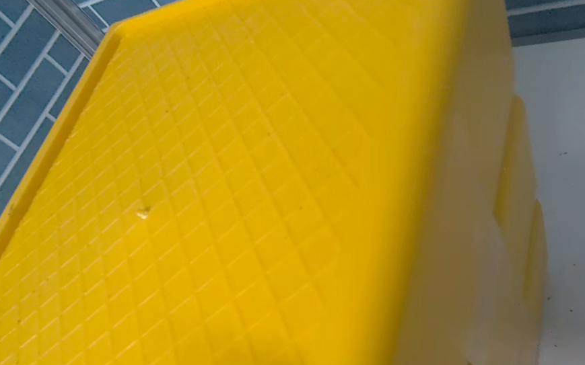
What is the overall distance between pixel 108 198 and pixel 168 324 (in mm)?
66

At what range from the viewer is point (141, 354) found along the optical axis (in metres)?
0.117

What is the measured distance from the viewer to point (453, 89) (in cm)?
11.3

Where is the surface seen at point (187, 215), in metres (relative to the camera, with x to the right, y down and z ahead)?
(-0.032, 0.010, 0.140)

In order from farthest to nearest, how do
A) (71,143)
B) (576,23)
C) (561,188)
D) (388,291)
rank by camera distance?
(576,23) → (561,188) → (71,143) → (388,291)

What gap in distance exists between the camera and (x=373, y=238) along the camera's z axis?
0.314 feet

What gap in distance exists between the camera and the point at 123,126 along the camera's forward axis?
0.188 metres

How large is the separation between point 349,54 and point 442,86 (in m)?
0.034

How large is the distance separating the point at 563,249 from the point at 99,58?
297mm

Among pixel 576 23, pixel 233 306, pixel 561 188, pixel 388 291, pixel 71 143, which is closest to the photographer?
pixel 388 291

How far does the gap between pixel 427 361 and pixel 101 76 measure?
0.192 m

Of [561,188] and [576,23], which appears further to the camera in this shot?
[576,23]

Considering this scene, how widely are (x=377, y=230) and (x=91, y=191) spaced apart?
123 mm

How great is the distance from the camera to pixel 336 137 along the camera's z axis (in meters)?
0.122

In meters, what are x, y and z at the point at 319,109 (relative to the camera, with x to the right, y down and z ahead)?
(0.008, -0.018, 0.131)

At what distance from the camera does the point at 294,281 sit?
0.106 m

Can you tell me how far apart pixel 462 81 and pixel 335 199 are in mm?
43

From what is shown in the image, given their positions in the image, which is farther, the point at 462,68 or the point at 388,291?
the point at 462,68

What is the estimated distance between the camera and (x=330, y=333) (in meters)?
0.089

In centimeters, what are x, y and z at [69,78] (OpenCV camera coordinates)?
(-33.1, -13.8, 70.7)

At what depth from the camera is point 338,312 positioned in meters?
0.091

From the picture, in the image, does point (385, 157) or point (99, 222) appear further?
point (99, 222)

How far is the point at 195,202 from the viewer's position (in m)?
0.142
